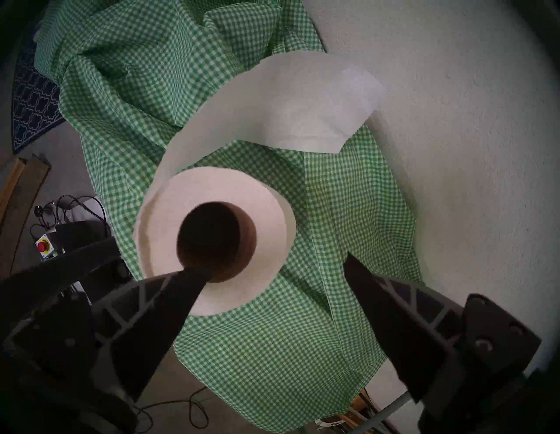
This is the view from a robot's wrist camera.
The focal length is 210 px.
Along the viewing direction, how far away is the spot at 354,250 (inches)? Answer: 10.7
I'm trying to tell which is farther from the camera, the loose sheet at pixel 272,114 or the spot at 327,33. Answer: spot at 327,33
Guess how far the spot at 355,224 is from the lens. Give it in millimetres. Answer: 271
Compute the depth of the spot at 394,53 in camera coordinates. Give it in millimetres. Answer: 218
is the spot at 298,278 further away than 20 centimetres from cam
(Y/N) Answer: Y
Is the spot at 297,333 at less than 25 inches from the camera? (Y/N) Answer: Y
